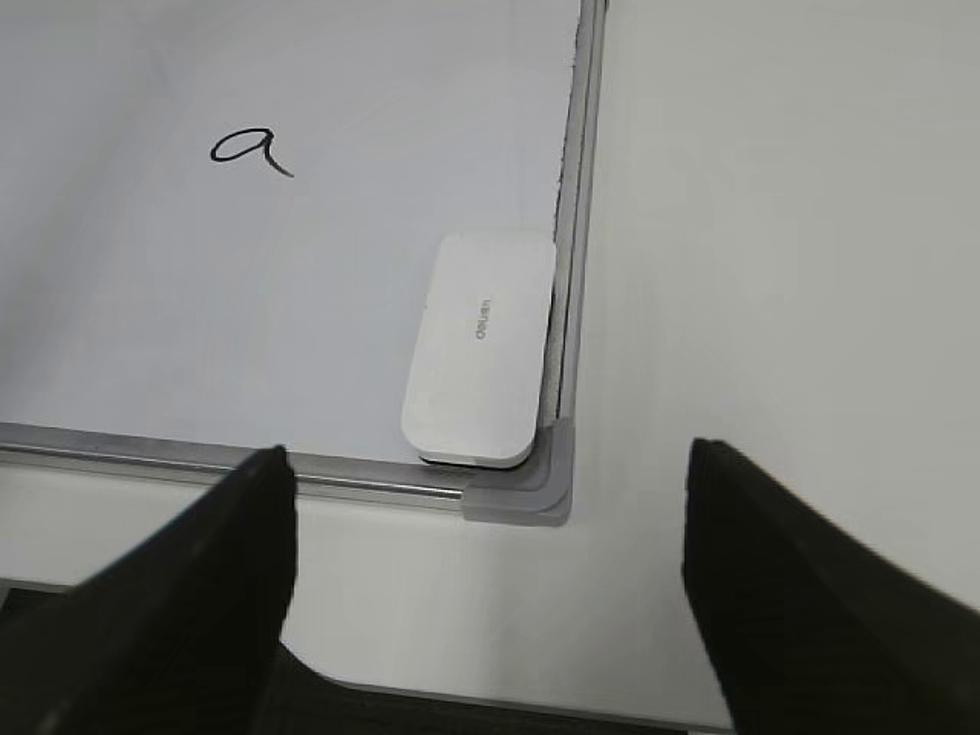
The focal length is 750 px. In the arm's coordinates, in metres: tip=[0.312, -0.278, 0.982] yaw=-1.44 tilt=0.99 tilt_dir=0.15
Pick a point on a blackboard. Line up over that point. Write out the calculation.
Blackboard: at (576, 230)
Where the gripper would land: (497, 692)
Gap right in the picture ~ 0.052 m
Gap up in the picture ~ 0.243 m
Picture right, in the arm's axes = (cos(yaw), sin(yaw)) = (cos(-1.44), sin(-1.44)) = (0.130, -0.991)
Picture up, in the arm's axes = (-sin(yaw), cos(yaw)) = (0.991, 0.130)
Move = gap right * picture right + gap up * picture up = 0.052 * (0.130, -0.991) + 0.243 * (0.991, 0.130) = (0.248, -0.020) m
Target = tip + move = (0.312, -0.278) + (0.248, -0.020) = (0.560, -0.298) m
Length of the move = sqrt(0.248**2 + (-0.020)**2) = 0.249 m
Lined up to begin with (within 0.02 m)? 0.249 >= 0.02, so no
